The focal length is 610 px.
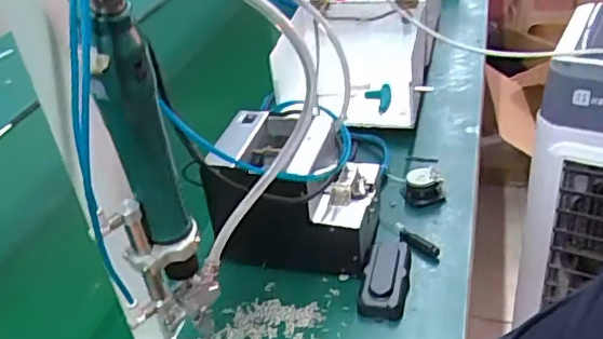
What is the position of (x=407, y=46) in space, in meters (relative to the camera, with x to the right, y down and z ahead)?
(0.181, -0.209, 1.039)

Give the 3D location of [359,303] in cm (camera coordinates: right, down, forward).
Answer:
(6.2, 14.4, 65.1)

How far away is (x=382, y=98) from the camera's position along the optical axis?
3.245 feet

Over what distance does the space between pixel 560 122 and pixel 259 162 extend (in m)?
0.389

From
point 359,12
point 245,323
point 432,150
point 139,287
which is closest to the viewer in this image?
point 139,287

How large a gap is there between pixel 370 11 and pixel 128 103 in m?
0.746

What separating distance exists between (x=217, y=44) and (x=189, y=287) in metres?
0.819

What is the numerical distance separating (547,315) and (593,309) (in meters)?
0.052

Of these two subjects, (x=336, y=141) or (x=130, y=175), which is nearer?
(x=130, y=175)

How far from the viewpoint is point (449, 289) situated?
679 millimetres

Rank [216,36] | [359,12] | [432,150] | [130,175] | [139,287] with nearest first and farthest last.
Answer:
[130,175], [139,287], [432,150], [359,12], [216,36]

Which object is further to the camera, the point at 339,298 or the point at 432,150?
the point at 432,150

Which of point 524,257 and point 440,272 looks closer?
point 440,272

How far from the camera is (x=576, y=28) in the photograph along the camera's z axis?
853 millimetres

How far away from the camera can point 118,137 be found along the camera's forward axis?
0.390 meters

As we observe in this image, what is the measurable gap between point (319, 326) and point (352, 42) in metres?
0.544

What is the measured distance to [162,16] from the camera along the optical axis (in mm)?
1083

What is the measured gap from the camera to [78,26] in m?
0.327

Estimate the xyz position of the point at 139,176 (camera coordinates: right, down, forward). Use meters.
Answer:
(-0.109, 0.005, 0.413)

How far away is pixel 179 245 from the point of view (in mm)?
447

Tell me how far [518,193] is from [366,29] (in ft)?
3.202

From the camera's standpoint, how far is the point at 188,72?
4.419 ft

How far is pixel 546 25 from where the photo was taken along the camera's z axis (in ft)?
8.096
